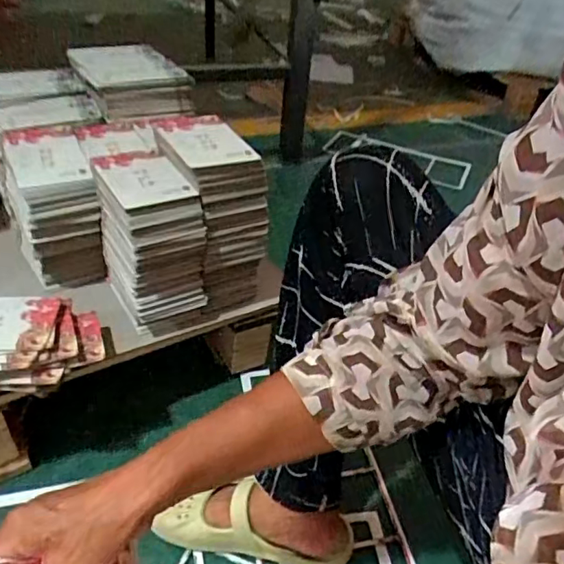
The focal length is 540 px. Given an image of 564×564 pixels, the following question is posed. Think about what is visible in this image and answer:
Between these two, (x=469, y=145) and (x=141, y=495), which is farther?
(x=469, y=145)

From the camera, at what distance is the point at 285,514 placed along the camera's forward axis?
23.05 inches

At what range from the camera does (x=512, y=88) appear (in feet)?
5.899

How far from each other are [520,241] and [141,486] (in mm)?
268

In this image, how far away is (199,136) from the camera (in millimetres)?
657

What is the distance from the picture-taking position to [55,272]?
73.9 centimetres

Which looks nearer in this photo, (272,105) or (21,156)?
(21,156)

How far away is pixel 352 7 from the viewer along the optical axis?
264.7 cm

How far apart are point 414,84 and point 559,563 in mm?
1848

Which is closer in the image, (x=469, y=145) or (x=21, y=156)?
(x=21, y=156)

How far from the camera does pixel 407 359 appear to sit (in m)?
0.374

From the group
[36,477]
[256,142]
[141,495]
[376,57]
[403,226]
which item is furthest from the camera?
[376,57]

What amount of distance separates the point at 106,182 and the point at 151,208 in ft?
0.221

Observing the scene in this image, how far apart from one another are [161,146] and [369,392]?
0.418m

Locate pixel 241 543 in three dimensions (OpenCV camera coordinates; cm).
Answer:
(-4.6, 29.7, 61.1)

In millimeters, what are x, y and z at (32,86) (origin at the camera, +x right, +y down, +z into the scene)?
(-376, -294, 809)

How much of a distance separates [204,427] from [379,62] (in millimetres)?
2183

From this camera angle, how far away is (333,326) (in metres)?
0.421

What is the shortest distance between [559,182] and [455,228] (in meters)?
0.111

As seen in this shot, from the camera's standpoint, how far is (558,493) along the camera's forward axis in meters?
0.272

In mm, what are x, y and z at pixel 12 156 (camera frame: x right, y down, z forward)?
(-349, -163, 697)

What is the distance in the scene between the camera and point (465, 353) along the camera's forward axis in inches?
13.39

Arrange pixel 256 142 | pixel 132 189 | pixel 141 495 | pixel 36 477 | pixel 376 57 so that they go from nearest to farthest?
1. pixel 141 495
2. pixel 132 189
3. pixel 36 477
4. pixel 256 142
5. pixel 376 57
